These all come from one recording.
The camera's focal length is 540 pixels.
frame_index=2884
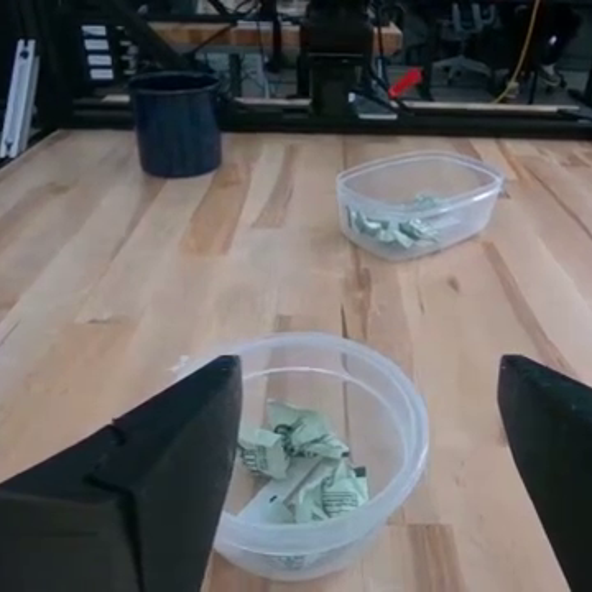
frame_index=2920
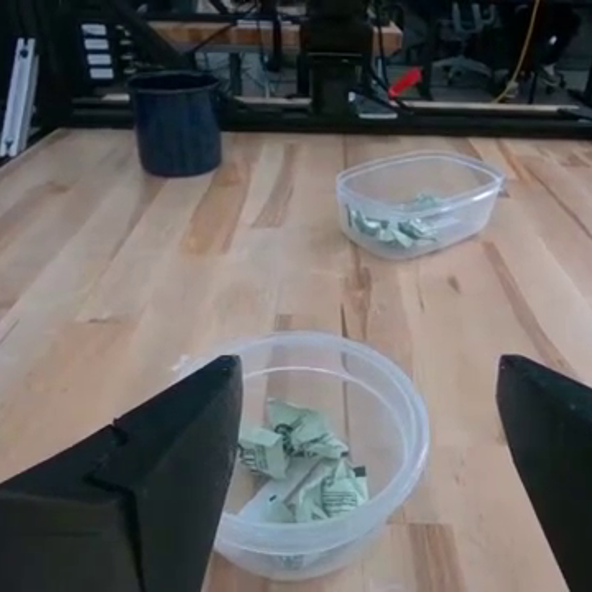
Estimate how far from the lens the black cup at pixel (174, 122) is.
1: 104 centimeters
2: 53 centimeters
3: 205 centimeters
2
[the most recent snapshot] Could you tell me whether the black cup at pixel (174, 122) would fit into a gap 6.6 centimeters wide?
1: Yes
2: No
2
